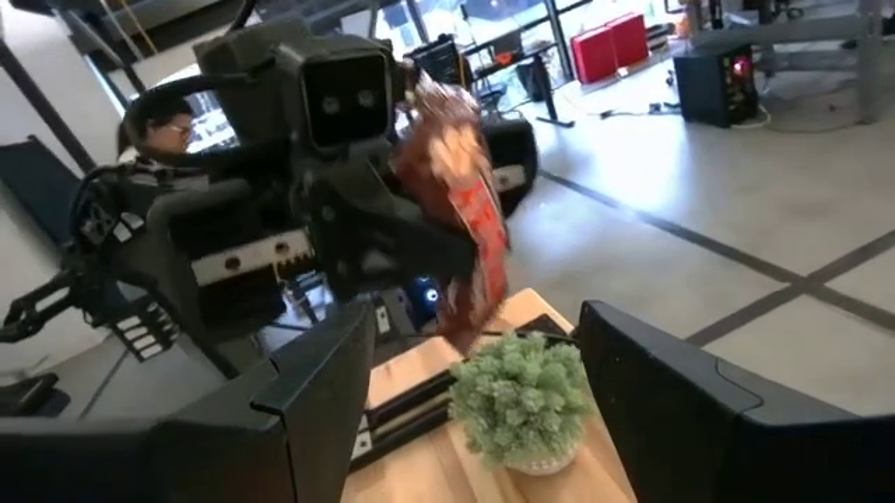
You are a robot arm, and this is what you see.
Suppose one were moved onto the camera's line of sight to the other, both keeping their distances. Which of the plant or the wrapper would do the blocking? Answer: the wrapper
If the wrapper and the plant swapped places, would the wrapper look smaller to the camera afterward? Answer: yes
